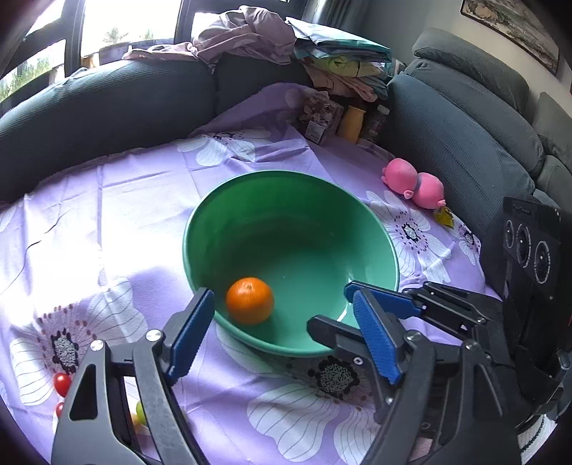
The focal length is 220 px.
[request] Horizontally in the photo, is the path from the green bowl @ (290, 230) to the cloth @ (104, 273) to the right or to the left?
[reply] Left.
[request] If the cloth @ (104, 273) stays put, which way does the orange @ (249, 297) go to reach it, right or left?
[reply] Left.
[request] Considering only width, is the orange @ (249, 297) too wide to pass between fingers opened to 2.5 cm?
[reply] Yes.
[request] What depth direction, closer to the camera or farther from it, takes the green bowl @ (290, 230) to the orange @ (249, 297)?
[reply] Closer.
[request] Taking the green bowl @ (290, 230) as the reference, is the cloth @ (104, 273) farther or closer from the camera's point of view?
[reply] Closer.
